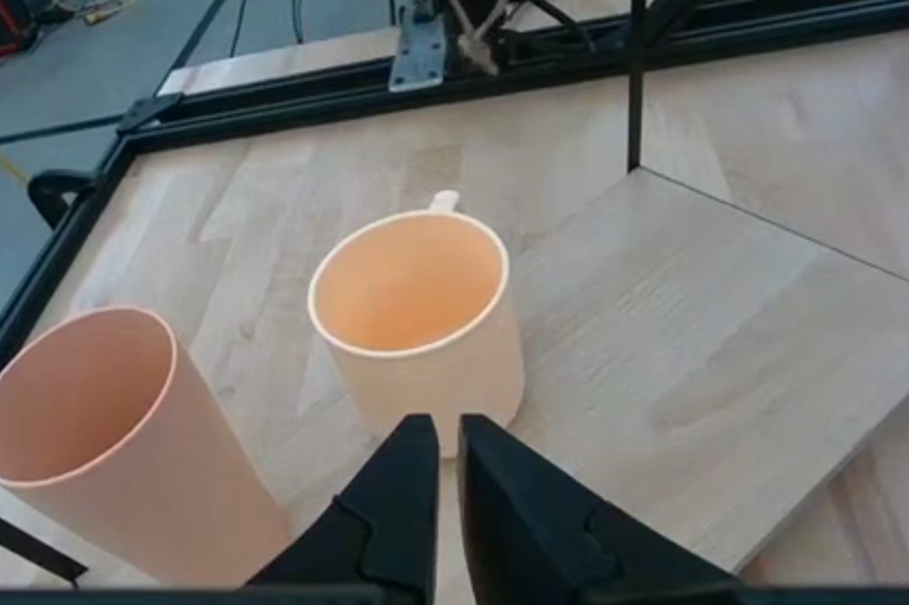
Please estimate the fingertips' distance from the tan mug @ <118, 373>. 0.201 m
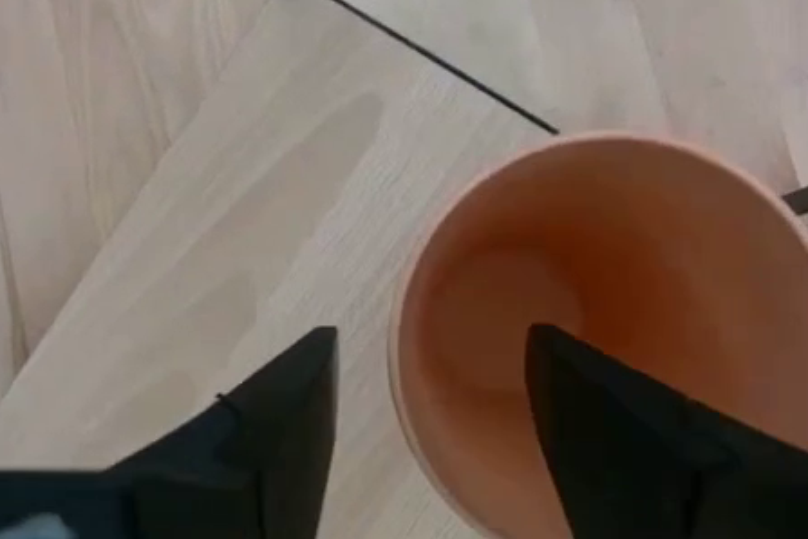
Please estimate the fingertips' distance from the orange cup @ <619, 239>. 0.063 m
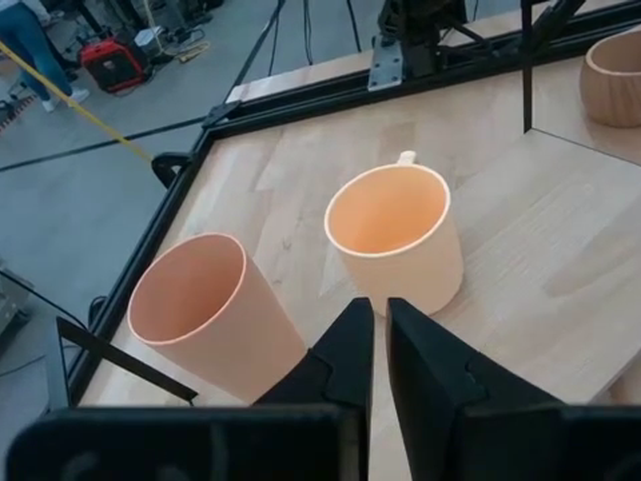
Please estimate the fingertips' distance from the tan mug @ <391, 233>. 0.237 m
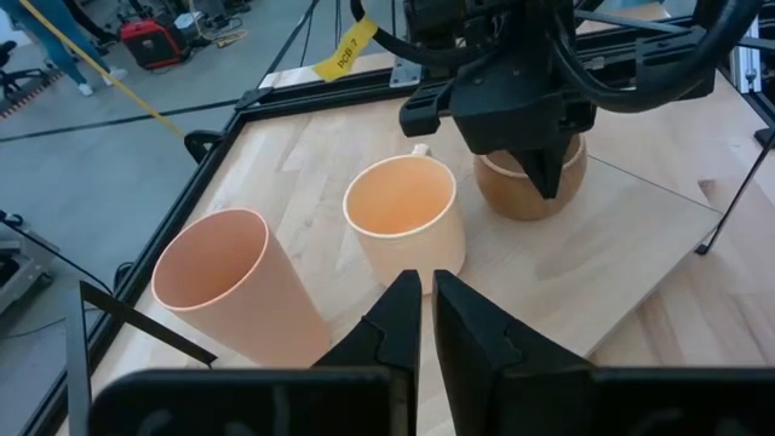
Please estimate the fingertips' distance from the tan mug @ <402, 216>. 0.237 m
